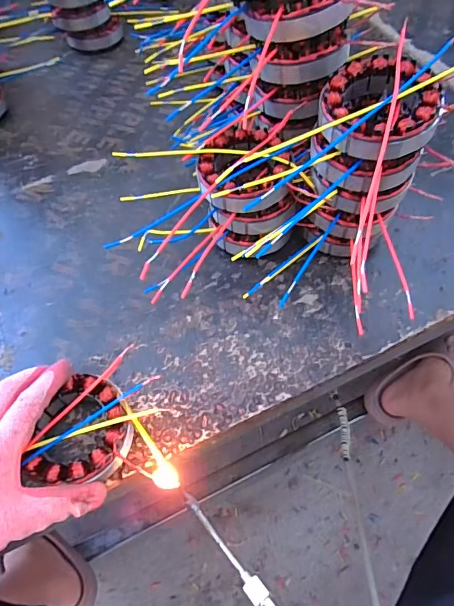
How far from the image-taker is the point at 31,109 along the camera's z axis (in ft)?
1.929

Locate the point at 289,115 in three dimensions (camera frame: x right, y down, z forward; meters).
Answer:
(0.056, -0.170, 0.396)

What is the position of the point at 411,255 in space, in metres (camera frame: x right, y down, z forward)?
(0.188, -0.048, 0.445)

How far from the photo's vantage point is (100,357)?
1.299 ft

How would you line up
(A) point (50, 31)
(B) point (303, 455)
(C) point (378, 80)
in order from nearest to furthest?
(C) point (378, 80) → (A) point (50, 31) → (B) point (303, 455)

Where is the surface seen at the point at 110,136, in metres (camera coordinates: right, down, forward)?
(-0.149, -0.212, 0.555)

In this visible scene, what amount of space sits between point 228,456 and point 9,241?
58.4cm

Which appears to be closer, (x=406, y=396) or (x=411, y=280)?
(x=411, y=280)

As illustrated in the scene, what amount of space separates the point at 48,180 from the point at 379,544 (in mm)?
804

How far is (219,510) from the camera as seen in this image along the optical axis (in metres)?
0.816

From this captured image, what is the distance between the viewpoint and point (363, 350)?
0.388m

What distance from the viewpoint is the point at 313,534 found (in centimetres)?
80.1

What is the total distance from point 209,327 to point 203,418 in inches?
3.44

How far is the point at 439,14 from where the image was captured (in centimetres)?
68.5

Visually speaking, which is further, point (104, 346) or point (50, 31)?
point (50, 31)

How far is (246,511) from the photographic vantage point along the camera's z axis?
82.5 cm

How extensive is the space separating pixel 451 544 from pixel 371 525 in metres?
0.334

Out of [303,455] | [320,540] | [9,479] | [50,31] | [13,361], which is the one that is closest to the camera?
[9,479]

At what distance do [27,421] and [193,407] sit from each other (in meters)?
0.129

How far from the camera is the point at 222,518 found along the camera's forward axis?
0.809m

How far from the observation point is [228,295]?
1.400 feet

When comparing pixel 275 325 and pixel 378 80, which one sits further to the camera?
pixel 275 325

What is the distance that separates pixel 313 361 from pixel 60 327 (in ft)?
0.781
